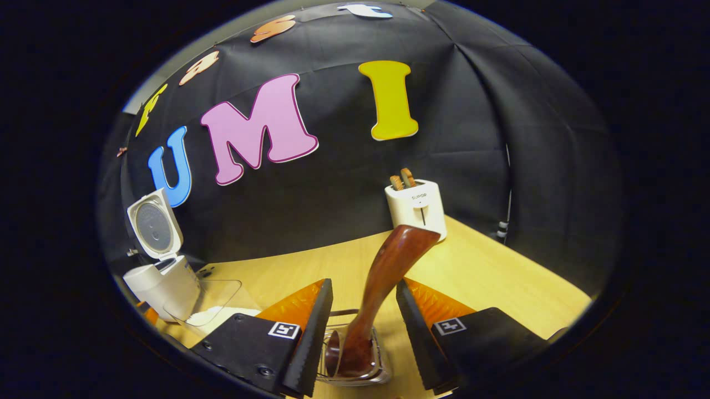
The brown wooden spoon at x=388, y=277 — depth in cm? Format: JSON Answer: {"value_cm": 9.6}
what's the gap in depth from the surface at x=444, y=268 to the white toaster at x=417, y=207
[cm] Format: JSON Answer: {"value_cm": 6.3}
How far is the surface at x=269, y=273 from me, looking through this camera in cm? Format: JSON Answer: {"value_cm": 47.2}
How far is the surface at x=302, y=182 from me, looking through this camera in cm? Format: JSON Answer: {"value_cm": 49.9}
